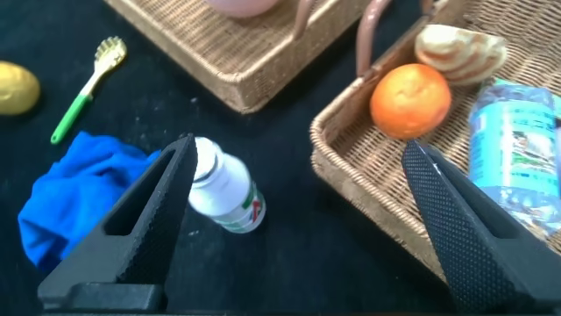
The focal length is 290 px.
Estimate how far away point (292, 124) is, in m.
0.350
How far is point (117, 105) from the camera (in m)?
0.396
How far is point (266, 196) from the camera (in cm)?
31.7
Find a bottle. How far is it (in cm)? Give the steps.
Pixel: (226, 195)
Edges: (204, 215), (241, 161)
Size in the image = sqrt((241 - 204)**2 + (215 - 161)**2) = 65 px
Real size ~ 5.0 cm
Distance = focal length * real size / size in the image = 290 * 5.0 / 65 = 22.3 cm
